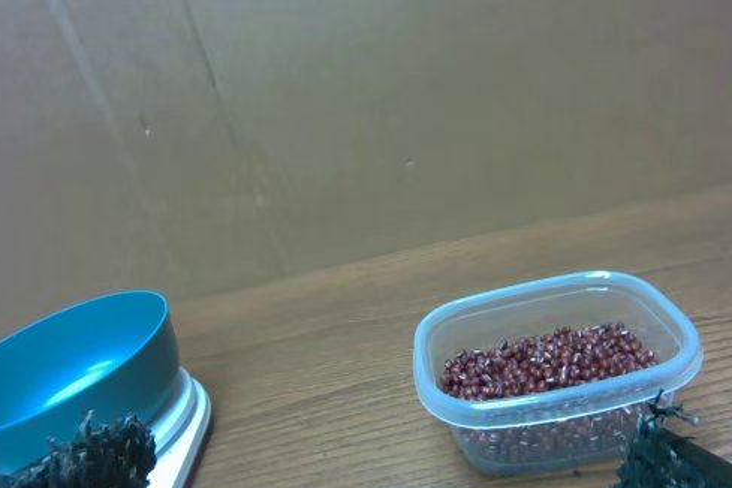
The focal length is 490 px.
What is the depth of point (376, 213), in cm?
61.4
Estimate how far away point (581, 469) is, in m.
0.288
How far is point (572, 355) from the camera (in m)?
0.312
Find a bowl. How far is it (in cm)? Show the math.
Position in the image: (565, 427)
Endpoints: (422, 402), (698, 341)
Size in pixels = √((698 - 422)² + (402 - 341)²) = 283 px
Physical size ≈ 15.1 cm
Depth = focal length × physical size / size in pixels = 490 × 15.1 / 283 = 26.1 cm
